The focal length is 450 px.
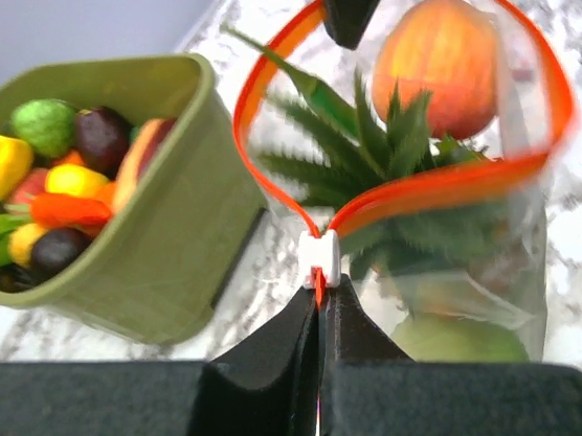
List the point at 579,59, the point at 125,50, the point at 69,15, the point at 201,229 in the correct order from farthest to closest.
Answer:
1. the point at 125,50
2. the point at 69,15
3. the point at 579,59
4. the point at 201,229

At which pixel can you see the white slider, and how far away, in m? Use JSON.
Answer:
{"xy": [319, 257], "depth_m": 0.122}

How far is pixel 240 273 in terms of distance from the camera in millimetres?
503

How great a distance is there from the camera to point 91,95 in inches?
24.34

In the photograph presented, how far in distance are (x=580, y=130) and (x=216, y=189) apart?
36.2 centimetres

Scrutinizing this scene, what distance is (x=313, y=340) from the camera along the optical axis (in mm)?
89

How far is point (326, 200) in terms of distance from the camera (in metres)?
0.173

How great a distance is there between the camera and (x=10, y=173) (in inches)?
23.02

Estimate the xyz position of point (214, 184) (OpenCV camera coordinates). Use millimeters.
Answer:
(-71, -31, 441)

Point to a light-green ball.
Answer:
(453, 338)

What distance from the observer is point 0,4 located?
2.145 feet

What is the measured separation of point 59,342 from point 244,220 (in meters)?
0.277

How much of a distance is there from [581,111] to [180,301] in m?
0.438

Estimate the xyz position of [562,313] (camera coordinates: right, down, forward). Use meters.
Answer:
(0.216, 0.076, 0.334)

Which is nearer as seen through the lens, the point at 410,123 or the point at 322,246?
the point at 322,246

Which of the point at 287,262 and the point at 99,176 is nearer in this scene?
the point at 287,262

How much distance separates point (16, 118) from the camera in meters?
0.614

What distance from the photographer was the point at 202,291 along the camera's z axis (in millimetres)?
457

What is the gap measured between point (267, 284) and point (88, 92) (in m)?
0.354
